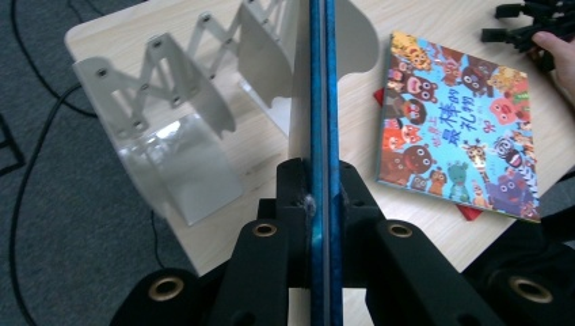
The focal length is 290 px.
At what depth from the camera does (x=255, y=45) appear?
0.332 m

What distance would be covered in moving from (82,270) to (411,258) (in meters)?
1.090

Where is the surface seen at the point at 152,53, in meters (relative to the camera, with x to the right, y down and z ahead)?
(-0.128, -0.104, 0.281)

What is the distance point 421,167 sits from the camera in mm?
417

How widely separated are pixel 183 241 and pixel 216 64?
0.228m

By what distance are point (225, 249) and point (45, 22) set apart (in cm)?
124.4

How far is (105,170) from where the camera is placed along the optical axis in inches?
38.32

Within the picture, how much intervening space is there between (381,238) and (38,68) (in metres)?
1.354

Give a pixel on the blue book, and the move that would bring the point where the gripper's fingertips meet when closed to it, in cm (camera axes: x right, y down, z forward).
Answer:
(322, 102), offset (0.0, -2.5, -2.3)

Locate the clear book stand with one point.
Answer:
[168, 114]

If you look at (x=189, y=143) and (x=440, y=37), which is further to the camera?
(x=440, y=37)

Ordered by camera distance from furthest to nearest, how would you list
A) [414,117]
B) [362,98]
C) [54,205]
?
[54,205], [362,98], [414,117]

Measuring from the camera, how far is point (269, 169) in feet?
1.355

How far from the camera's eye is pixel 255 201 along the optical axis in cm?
39.6

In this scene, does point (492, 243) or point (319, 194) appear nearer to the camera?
point (319, 194)

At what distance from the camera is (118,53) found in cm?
41.8

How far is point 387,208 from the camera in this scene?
429 mm

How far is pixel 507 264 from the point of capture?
20.25 inches

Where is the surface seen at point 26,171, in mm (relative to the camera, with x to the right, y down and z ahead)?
(-828, 30, 928)
